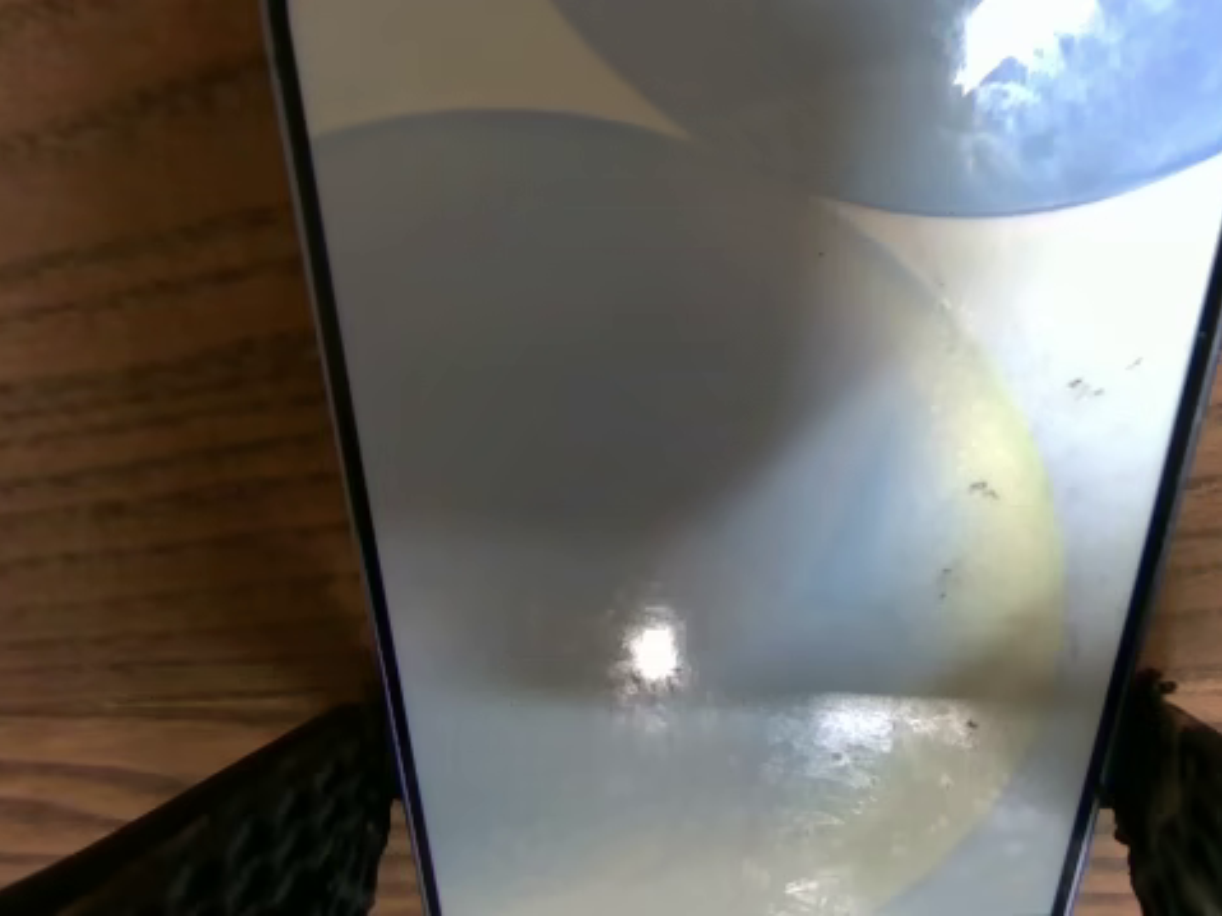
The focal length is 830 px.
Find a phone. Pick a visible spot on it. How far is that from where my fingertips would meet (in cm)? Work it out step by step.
Where the fingertips would meet: at (721, 751), depth ~ 9.5 cm
Phone: at (774, 261), depth ~ 6.5 cm
Forward = object depth - fingertip depth = 6.5 - 9.5 = -3.0 cm
Right of the fingertips ~ 0.4 cm
Down from the fingertips ~ -4.9 cm
Total distance = sqrt(forward**2 + right**2 + down**2) = sqrt((-3.0)**2 + 0.4**2 + (-4.9)**2) = 5.8 cm
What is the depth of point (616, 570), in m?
0.076
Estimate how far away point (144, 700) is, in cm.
9.5
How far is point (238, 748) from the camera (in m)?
0.098
